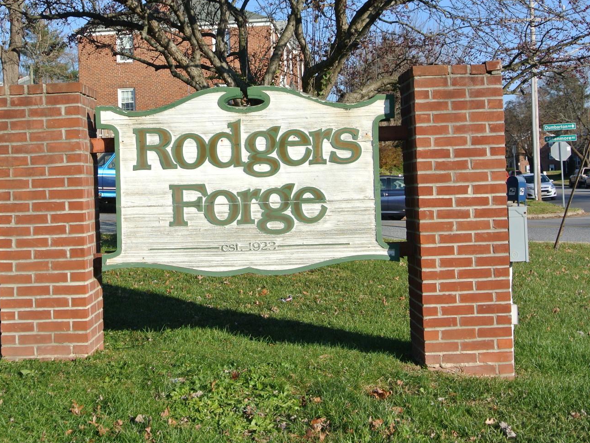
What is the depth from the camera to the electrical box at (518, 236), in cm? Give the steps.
Edges: (517, 203), (519, 261)
True size across the line of sight ≈ 34.9 cm
Apparent size = √((519 − 517)² + (261 − 203)²) = 58 px
Focal length ≈ 910 px
Depth = focal length × true size / apparent size = 910 × 34.9 / 58 = 547.6 cm
